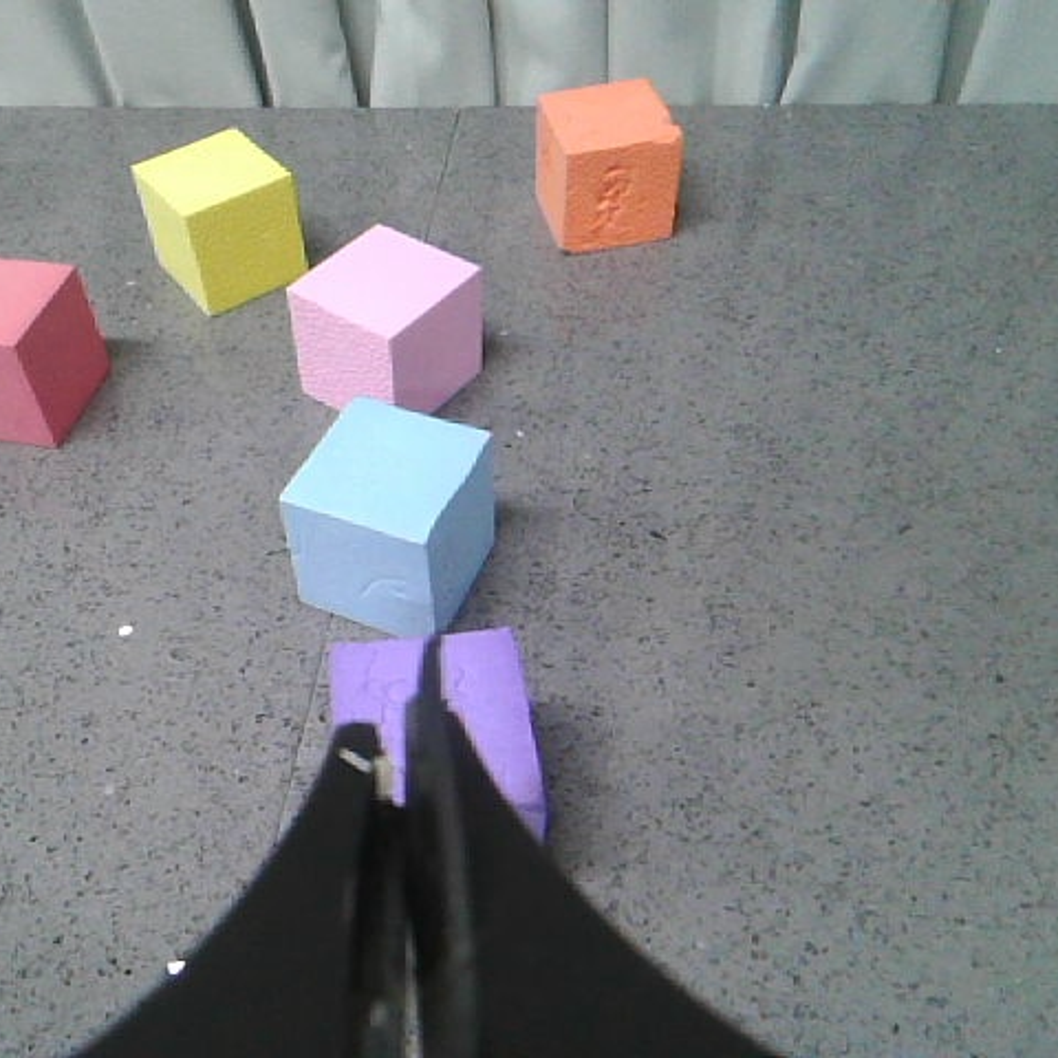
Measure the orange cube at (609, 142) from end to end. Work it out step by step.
True size ≈ 8.3 cm
Edge pixels: (609, 84), (609, 247)
Size in pixels = 247 − 84 = 163 px
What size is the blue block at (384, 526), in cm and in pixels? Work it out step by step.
True size ≈ 8.3 cm
Edge pixels: (350, 619), (426, 414)
Size in pixels = √((426 − 350)² + (619 − 414)²) = 219 px
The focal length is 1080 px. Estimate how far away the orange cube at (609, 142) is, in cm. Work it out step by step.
Depth = focal length × true size / size in pixels = 1080 × 8.3 / 163 = 55.0 cm
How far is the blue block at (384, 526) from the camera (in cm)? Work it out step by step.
Depth = focal length × true size / size in pixels = 1080 × 8.3 / 219 = 40.9 cm
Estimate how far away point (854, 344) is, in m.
0.51
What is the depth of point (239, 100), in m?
0.72
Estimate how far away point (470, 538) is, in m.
0.41
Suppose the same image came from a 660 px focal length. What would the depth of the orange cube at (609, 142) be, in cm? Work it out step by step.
Depth = focal length × true size / size in pixels = 660 × 8.3 / 163 = 33.6 cm
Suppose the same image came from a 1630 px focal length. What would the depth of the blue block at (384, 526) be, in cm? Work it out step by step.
Depth = focal length × true size / size in pixels = 1630 × 8.3 / 219 = 61.8 cm
